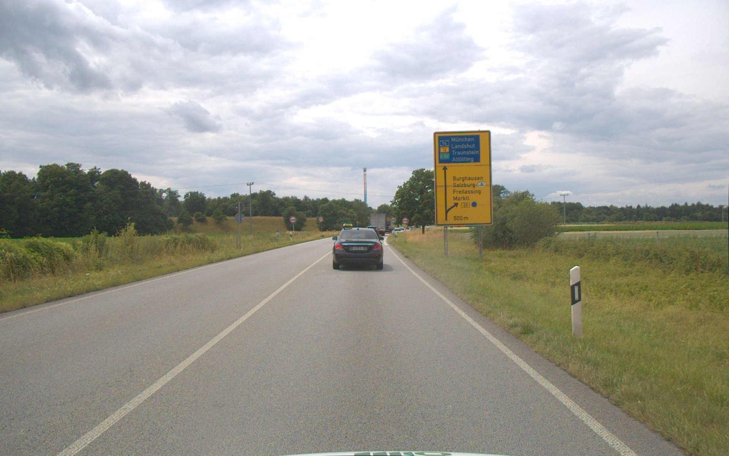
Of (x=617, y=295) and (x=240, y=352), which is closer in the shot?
(x=240, y=352)

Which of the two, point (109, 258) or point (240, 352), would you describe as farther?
point (109, 258)

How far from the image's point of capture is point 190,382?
6.09 m

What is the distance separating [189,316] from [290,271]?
36.3 ft

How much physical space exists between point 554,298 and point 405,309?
4178 millimetres

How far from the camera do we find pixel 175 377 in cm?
632

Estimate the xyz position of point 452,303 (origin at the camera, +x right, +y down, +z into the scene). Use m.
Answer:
(1.69, 1.55, 12.62)

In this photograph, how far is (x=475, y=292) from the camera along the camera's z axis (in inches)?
537

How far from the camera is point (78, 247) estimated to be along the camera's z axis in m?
27.2

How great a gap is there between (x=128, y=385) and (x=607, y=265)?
787 inches

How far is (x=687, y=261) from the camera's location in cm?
1917

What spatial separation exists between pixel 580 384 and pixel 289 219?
6147 cm

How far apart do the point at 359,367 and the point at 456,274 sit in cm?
1244

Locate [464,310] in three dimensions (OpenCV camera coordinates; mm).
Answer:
(1780, 1548, 11611)

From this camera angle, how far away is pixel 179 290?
586 inches

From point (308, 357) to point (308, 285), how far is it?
28.9ft

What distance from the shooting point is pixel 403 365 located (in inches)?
274

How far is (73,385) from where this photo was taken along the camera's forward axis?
600 centimetres

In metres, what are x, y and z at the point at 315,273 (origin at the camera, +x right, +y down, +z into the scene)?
(-1.85, 1.56, 20.52)

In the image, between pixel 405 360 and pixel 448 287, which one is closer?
pixel 405 360

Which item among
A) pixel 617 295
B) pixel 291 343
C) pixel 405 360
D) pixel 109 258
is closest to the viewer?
pixel 405 360

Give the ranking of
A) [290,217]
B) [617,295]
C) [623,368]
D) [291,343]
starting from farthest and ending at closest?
[290,217] → [617,295] → [291,343] → [623,368]

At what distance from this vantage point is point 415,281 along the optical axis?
58.4ft
